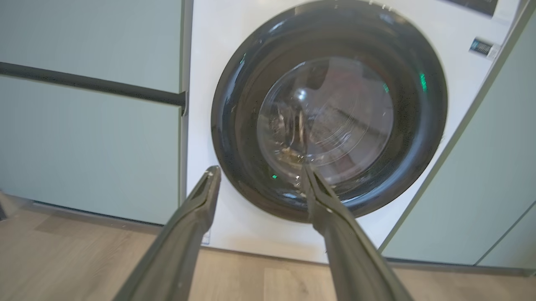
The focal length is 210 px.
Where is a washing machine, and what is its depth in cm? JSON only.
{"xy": [345, 77], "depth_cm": 42.7}
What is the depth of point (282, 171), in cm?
51.9
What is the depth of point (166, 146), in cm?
49.5
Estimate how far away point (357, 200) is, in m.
0.508
